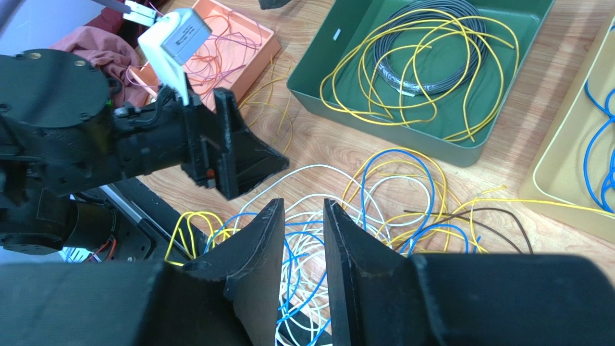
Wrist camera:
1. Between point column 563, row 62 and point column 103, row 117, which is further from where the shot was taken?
point column 563, row 62
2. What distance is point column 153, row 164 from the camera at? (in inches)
10.5
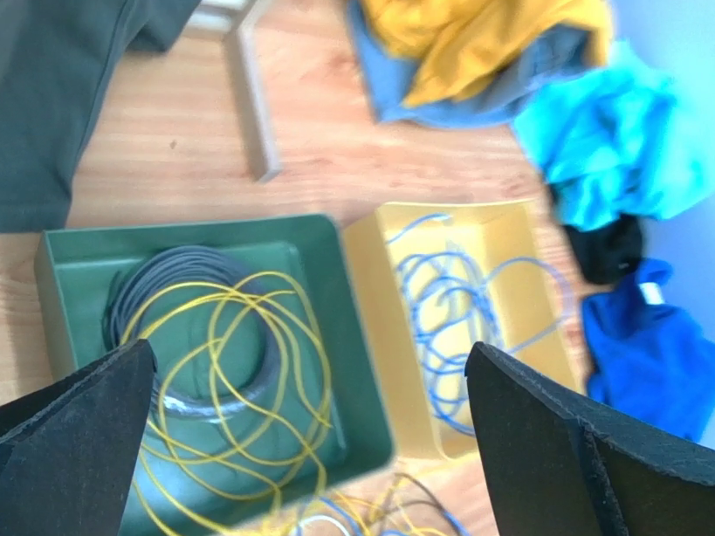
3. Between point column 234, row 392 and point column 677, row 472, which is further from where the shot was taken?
point column 234, row 392
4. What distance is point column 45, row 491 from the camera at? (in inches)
3.3
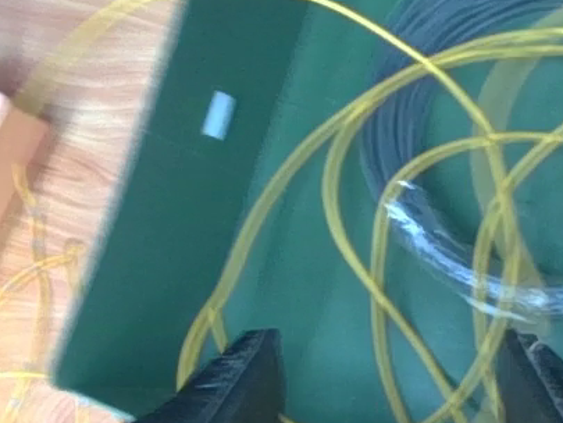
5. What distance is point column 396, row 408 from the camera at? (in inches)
10.7
